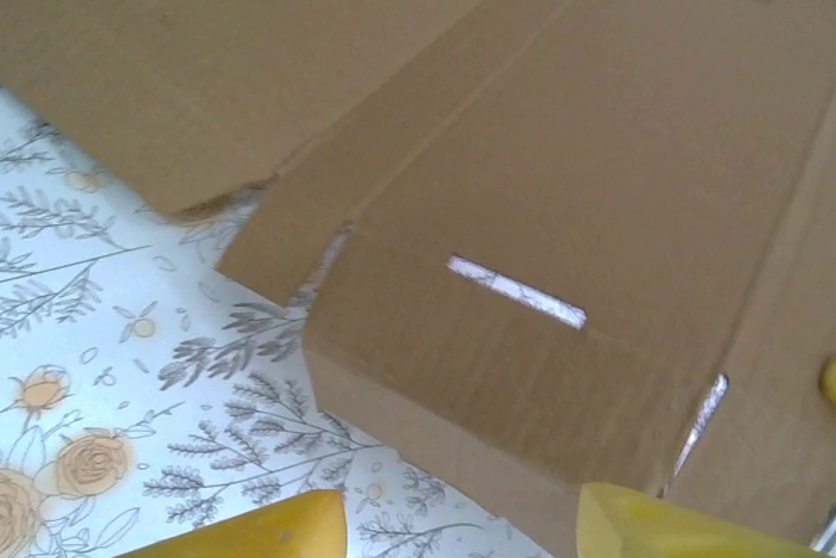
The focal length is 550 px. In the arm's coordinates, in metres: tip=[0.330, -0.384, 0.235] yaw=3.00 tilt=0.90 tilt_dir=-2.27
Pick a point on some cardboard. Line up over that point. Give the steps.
Cardboard: at (654, 150)
Spot straight below the gripper: (221, 485)
Gap right in the picture ≈ 0.135 m
Gap up in the picture ≈ 0.140 m
Picture right, in the arm's axes = (cos(yaw), sin(yaw)) = (cos(3.00), sin(3.00)) = (-0.990, 0.141)
Picture up, in the arm's axes = (-sin(yaw), cos(yaw)) = (-0.141, -0.990)
Move = gap right × picture right + gap up × picture up = 0.135 × (-0.990, 0.141) + 0.140 × (-0.141, -0.990) = (-0.153, -0.120) m
Target = tip + move = (0.330, -0.384) + (-0.153, -0.120) = (0.177, -0.504) m
Length of the move = √((-0.153)² + (-0.120)²) = 0.194 m
Lined up to begin with (within 0.02 m)? 0.194 ≥ 0.02, so no
